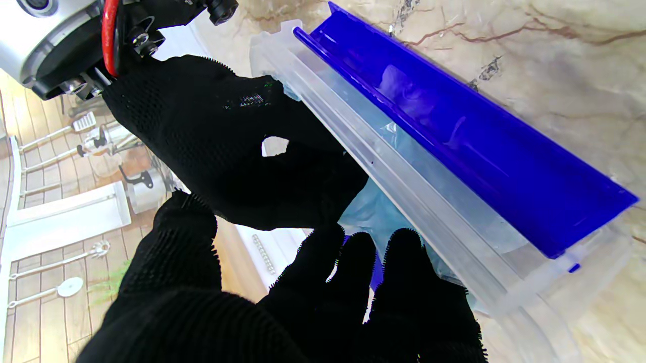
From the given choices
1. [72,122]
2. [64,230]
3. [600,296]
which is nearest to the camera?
[600,296]

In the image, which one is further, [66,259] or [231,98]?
[66,259]

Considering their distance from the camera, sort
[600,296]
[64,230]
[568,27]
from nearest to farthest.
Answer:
[568,27], [600,296], [64,230]

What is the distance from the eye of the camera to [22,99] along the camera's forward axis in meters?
0.59

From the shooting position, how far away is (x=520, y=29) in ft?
0.33

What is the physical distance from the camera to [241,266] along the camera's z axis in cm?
44.7

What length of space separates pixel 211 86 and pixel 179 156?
3.7cm

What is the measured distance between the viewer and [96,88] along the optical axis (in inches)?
5.10

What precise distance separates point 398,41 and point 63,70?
159mm

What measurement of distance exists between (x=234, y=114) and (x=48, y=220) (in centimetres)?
53.9

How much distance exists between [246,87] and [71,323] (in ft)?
1.43

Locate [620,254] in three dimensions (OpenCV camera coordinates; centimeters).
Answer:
(11.2, 2.3, 9.9)

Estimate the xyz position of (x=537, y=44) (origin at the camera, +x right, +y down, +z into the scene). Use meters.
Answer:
(0.079, -0.052, 0.097)

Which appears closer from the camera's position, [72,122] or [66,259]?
[66,259]

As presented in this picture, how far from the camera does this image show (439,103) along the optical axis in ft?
0.41

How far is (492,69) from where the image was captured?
114 millimetres

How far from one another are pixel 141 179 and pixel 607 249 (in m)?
0.62

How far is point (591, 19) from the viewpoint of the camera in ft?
0.27

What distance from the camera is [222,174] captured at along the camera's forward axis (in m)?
0.14

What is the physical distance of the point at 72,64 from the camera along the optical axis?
0.11 m

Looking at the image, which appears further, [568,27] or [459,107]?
[459,107]

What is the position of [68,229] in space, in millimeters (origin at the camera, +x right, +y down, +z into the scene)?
(-414, 64, 455)

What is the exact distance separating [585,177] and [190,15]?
0.629ft
